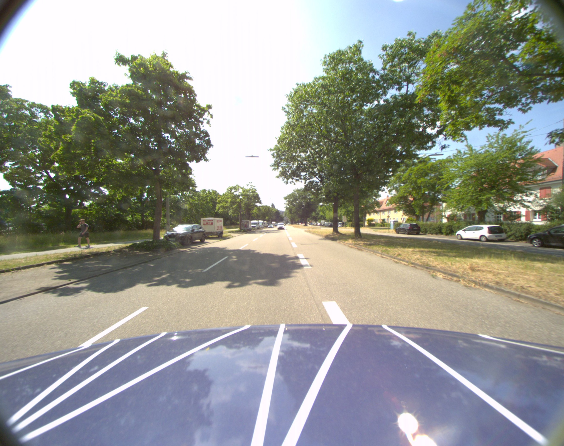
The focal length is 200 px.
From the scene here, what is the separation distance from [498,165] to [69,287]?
31.5 metres

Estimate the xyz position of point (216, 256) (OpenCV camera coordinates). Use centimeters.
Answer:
(-360, 169, 1067)

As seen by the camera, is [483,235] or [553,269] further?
[483,235]

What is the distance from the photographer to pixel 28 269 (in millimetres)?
7220

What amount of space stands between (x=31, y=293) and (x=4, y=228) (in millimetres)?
24821

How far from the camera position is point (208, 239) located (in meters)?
22.2

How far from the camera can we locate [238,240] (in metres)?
20.7

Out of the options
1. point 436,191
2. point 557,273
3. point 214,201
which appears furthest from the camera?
point 214,201

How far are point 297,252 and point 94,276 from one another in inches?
337

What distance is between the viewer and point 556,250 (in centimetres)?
1318

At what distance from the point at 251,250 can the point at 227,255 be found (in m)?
1.87

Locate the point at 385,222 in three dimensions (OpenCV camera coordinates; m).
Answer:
(33.71, -0.77, 65.23)

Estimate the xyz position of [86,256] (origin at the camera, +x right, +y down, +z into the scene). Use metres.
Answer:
(-9.64, 1.54, 9.70)

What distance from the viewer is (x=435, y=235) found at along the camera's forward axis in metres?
26.1

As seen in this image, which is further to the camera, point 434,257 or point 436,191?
point 436,191

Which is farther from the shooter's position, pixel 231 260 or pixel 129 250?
pixel 129 250

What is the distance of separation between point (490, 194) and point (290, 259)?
2268 centimetres

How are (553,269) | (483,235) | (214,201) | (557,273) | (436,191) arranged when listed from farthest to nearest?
(214,201), (436,191), (483,235), (553,269), (557,273)

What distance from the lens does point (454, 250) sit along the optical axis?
988 cm

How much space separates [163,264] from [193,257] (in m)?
1.82

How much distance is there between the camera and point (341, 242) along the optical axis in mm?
15037

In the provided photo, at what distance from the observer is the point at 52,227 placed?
858 inches

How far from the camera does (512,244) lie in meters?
16.0
